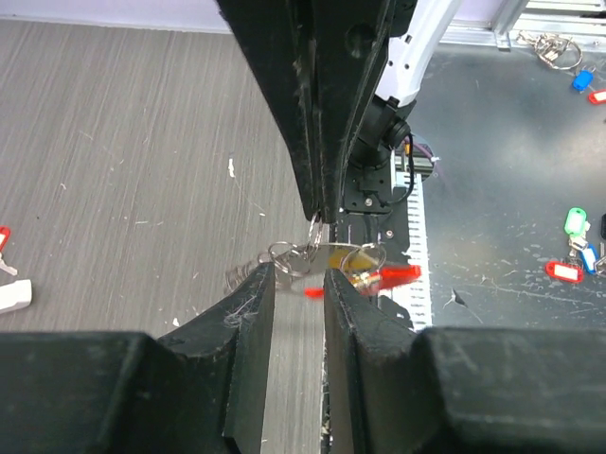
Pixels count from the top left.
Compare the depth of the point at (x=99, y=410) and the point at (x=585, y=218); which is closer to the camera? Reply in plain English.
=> Between the point at (x=585, y=218) and the point at (x=99, y=410), the nearer to the camera turns out to be the point at (x=99, y=410).
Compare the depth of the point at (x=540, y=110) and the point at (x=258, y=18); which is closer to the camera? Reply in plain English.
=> Between the point at (x=258, y=18) and the point at (x=540, y=110), the nearer to the camera turns out to be the point at (x=258, y=18).
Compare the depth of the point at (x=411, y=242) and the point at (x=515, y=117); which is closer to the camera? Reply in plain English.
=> Between the point at (x=515, y=117) and the point at (x=411, y=242), the nearer to the camera turns out to be the point at (x=411, y=242).
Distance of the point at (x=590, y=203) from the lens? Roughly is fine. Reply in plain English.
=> Seen from the camera, the point at (x=590, y=203) lies at a depth of 0.55 m.
